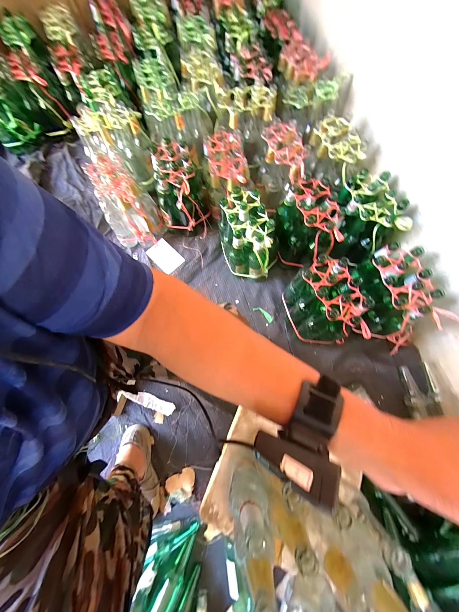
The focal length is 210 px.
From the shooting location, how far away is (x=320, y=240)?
0.714 m

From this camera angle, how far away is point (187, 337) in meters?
0.222

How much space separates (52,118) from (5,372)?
1.345 m

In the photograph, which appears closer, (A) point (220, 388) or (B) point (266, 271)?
(A) point (220, 388)

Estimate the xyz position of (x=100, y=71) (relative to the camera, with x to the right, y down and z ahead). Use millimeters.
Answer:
(-482, -878, 776)

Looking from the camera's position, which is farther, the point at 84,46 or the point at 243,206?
the point at 84,46

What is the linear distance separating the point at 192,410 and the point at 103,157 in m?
0.972

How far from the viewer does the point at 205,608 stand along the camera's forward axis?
1.890 ft

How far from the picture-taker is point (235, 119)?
0.815 m

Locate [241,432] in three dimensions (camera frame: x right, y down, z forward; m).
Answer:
(0.029, 0.318, 0.522)

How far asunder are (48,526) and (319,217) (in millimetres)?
921

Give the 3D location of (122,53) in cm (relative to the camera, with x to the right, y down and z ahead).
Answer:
(-43.1, -101.4, 83.3)

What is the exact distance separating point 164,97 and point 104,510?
1.264m

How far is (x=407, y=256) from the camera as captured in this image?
647mm

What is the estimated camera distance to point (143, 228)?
0.874 m

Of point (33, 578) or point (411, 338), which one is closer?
point (33, 578)

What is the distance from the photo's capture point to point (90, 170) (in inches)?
28.67

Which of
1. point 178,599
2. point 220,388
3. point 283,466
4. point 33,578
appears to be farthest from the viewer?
point 178,599

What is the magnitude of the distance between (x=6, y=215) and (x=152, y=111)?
93.5cm

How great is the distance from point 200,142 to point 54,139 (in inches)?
30.73

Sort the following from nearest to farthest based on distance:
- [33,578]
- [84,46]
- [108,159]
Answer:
[33,578]
[108,159]
[84,46]

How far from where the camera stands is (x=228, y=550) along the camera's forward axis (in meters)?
0.597

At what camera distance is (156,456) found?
715 mm
